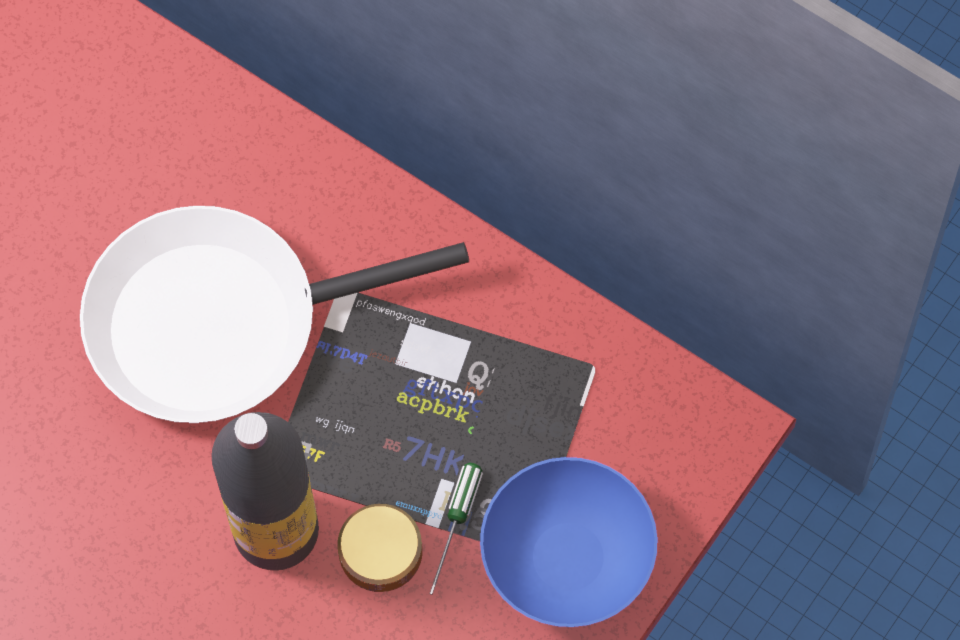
From this vantage point, how far off is the bowl @ <568, 542>? Report lengths in meters. about 3.26 m
What's the distance from my viewpoint to point <646, 511>? Report lengths in meters. about 3.22 m
Which of these two is further from the camera: the can @ <380, 547>, point <664, 629>? point <664, 629>
